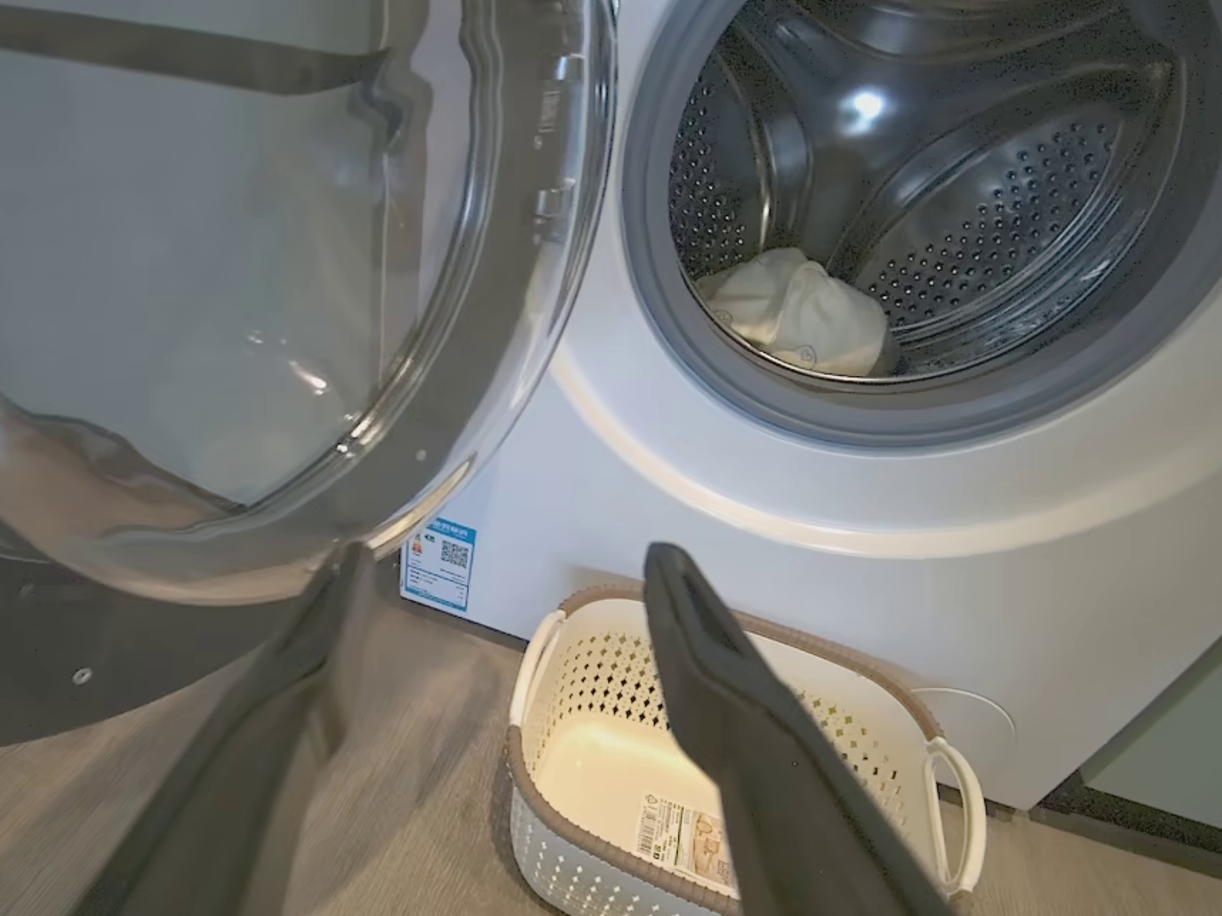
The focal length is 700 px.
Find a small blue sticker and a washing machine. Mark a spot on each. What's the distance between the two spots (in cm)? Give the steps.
Small blue sticker: at (440, 547), depth ≈ 65.8 cm
Washing machine: at (973, 462), depth ≈ 45.4 cm
Gap across the image ≈ 37.9 cm
Depth gap = 65.8 - 45.4 = 20.4 cm
Straight-line distance = √(gap across the image² + depth gap²) = √(37.9² + 20.4²) = 43.0 cm
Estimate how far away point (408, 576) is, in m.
0.696
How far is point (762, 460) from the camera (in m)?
0.506
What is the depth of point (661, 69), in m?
0.390
